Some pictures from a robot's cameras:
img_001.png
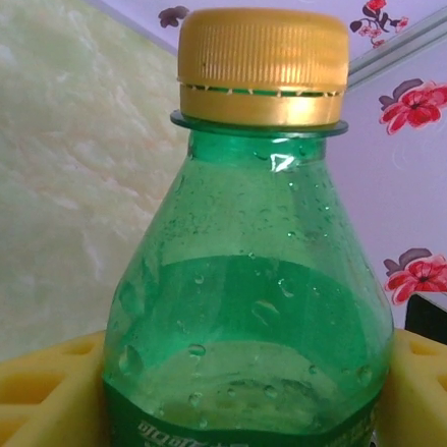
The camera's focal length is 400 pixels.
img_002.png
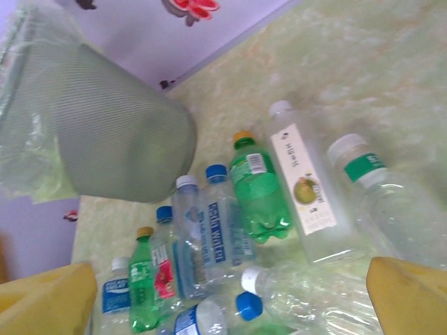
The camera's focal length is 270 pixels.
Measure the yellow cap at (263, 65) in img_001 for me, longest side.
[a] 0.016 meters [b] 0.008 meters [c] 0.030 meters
c
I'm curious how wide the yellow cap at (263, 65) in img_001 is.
0.018 meters
